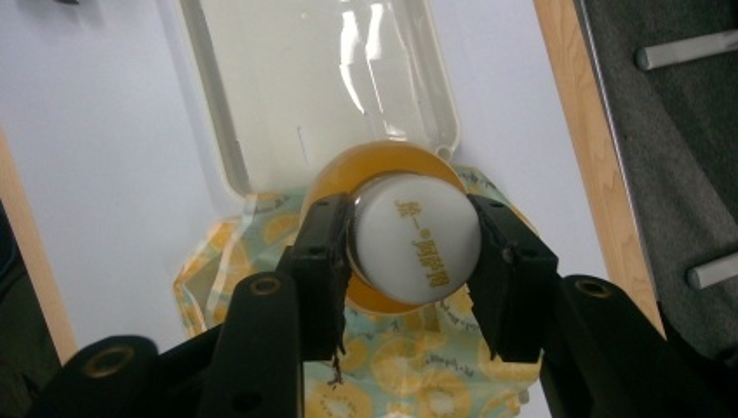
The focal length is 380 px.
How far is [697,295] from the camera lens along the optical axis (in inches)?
49.32

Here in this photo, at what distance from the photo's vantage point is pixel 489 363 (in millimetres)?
278

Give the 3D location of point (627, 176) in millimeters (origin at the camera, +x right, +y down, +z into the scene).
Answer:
(821, -100, 1191)

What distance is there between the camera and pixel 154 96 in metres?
0.312

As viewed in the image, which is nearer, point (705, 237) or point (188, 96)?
point (188, 96)

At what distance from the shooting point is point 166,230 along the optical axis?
31.3 centimetres

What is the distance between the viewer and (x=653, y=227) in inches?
47.82

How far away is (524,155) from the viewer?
395 millimetres

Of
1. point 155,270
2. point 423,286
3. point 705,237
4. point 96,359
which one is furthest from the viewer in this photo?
point 705,237

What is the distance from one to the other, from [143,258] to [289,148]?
0.494 feet

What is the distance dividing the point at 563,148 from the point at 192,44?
0.374m

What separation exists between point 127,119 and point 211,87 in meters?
0.071

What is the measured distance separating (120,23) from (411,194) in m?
0.337

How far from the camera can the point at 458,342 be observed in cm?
29.0

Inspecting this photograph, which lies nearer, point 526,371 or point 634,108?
point 526,371

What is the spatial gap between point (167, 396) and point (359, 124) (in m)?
0.311

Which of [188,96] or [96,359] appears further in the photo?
[188,96]

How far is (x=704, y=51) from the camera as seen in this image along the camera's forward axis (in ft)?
4.081

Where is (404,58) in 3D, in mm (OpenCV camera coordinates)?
(35, -144, 363)

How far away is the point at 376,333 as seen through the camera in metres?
0.320

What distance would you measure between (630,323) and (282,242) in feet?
0.706

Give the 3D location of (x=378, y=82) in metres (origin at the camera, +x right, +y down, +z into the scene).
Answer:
(0.010, -0.118, 0.356)

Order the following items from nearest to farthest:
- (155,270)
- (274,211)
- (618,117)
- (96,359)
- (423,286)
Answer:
(96,359), (423,286), (274,211), (155,270), (618,117)
